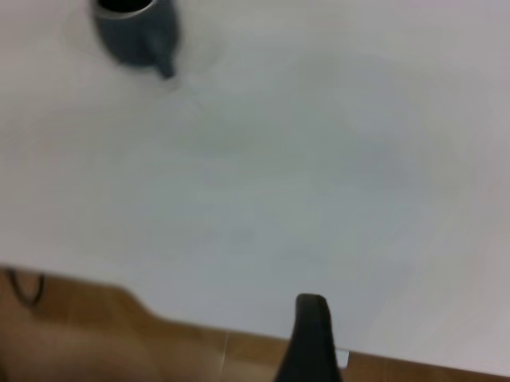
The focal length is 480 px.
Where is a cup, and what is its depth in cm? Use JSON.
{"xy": [137, 29], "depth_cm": 49.9}
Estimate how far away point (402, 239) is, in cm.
51.4
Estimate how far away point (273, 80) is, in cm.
57.6
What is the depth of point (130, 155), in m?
0.542
